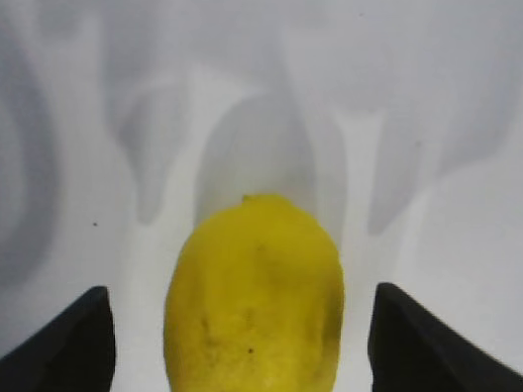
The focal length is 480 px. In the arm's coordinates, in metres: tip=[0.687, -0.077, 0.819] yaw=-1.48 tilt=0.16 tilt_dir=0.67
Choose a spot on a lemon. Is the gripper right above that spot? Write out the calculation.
Lemon: pixel (254, 324)
Spot straight below the gripper: (239, 318)
Gap right in the image ~ 0.004 m
Gap up in the image ~ 0.006 m
Image right, in the arm's axes = (cos(yaw), sin(yaw)) = (cos(-1.48), sin(-1.48)) = (0.091, -0.996)
Image up, in the arm's axes = (-sin(yaw), cos(yaw)) = (0.996, 0.091)
Move = gap right * image right + gap up * image up = 0.004 * (0.091, -0.996) + 0.006 * (0.996, 0.091) = (0.006, -0.003) m
New position = tip + move = (0.687, -0.077) + (0.006, -0.003) = (0.693, -0.080) m
Length of the move = sqrt(0.006**2 + (-0.003)**2) = 0.007 m
Lined up (within 0.02 m)? 0.007 < 0.02, so yes
